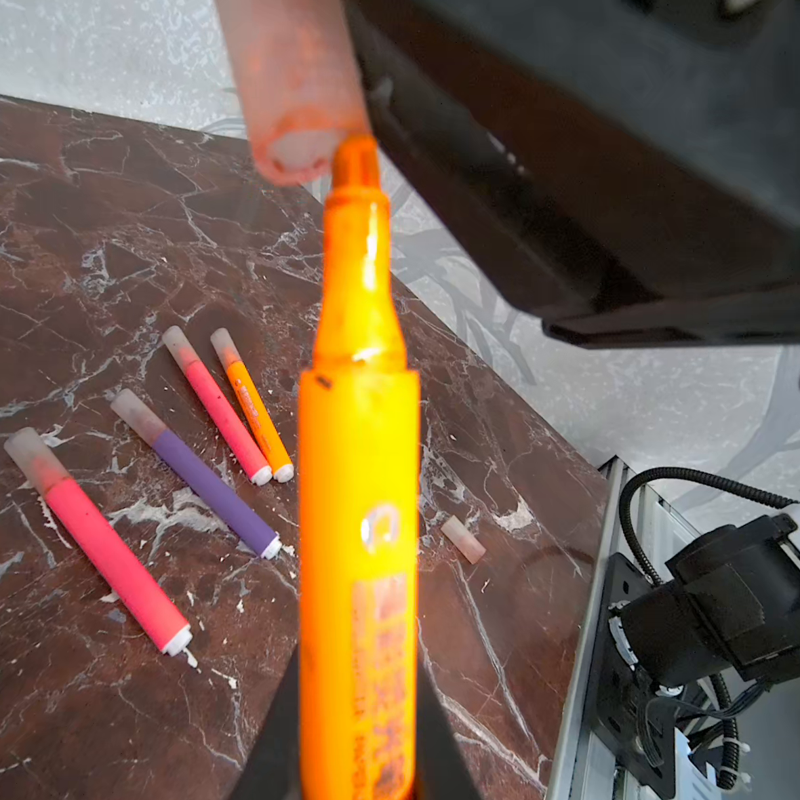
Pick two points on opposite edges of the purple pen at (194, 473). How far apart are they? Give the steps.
Actual size ≈ 13.4 cm
Edge pixels: (116, 396), (276, 553)
Size in pixels = √((276 − 116)² + (553 − 396)²) = 224 px
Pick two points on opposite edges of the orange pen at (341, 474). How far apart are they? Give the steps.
Actual size ≈ 1.4 cm
Edge pixels: (299, 474), (417, 474)
Size in pixels = 417 − 299 = 118 px
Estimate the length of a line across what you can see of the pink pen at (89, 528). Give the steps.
Actual size ≈ 13.6 cm
Edge pixels: (16, 433), (183, 649)
Size in pixels = √((183 − 16)² + (649 − 433)²) = 273 px
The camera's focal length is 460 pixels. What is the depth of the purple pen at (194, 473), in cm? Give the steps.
Distance = focal length × actual size / size in pixels = 460 × 13.4 / 224 = 27.5 cm
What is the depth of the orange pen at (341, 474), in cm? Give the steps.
Distance = focal length × actual size / size in pixels = 460 × 1.4 / 118 = 5.5 cm
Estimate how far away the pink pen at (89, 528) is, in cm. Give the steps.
Distance = focal length × actual size / size in pixels = 460 × 13.6 / 273 = 22.9 cm
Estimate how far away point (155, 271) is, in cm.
39.6
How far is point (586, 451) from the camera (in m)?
0.672
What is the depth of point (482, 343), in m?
0.706
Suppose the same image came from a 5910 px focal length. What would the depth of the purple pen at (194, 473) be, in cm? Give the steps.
Distance = focal length × actual size / size in pixels = 5910 × 13.4 / 224 = 353.5 cm
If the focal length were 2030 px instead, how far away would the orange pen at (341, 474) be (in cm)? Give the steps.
Distance = focal length × actual size / size in pixels = 2030 × 1.4 / 118 = 24.1 cm
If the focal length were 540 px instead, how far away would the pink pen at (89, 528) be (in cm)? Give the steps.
Distance = focal length × actual size / size in pixels = 540 × 13.6 / 273 = 26.9 cm
